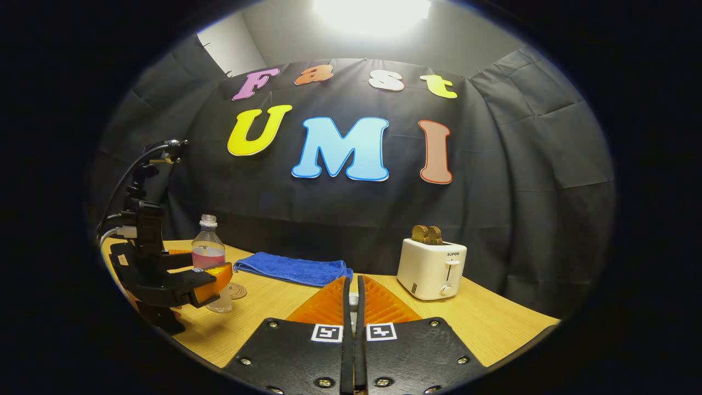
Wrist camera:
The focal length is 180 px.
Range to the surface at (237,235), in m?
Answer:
0.593 m
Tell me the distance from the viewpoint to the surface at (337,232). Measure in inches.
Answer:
23.2 in
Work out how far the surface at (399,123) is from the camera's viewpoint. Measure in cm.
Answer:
64.2 cm
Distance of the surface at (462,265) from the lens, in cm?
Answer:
33.9 cm
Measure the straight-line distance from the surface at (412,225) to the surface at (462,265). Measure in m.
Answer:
0.268 m
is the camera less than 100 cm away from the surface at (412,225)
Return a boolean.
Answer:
True
